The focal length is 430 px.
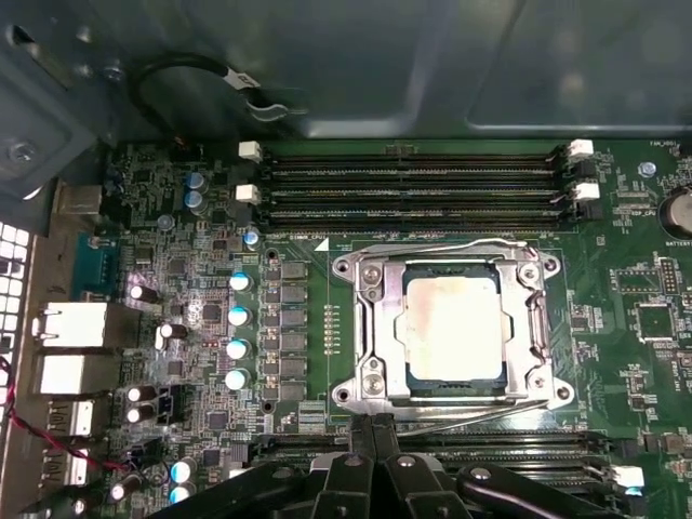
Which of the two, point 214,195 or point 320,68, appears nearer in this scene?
point 320,68

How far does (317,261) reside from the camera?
19.7 cm

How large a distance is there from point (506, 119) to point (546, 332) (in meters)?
0.098

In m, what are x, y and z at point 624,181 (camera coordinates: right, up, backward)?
(0.136, 0.041, -0.205)

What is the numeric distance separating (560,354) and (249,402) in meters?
0.138

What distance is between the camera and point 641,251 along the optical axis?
0.198m

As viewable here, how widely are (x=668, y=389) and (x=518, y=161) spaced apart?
121mm

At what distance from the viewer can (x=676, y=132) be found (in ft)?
0.673

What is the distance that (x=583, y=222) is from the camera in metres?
0.187

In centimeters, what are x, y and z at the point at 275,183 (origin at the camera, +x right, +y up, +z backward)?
(-3.2, 3.8, -19.8)

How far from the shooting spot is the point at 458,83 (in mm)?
171

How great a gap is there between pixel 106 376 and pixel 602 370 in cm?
21.2

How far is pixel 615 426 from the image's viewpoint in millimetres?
182

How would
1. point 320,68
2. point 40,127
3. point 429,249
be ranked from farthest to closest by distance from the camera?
point 429,249 → point 320,68 → point 40,127

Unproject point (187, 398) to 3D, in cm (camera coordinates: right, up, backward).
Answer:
(-6.8, -5.8, -18.5)

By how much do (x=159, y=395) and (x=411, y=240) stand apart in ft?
0.418

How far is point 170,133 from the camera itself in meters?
0.190

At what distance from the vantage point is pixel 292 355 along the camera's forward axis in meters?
0.187

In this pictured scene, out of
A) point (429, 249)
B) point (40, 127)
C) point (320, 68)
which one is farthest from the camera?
point (429, 249)

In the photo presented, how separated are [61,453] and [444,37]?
211 millimetres

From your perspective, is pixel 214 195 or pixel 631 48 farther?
pixel 214 195

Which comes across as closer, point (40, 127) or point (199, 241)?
point (40, 127)

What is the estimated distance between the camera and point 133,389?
0.174 m
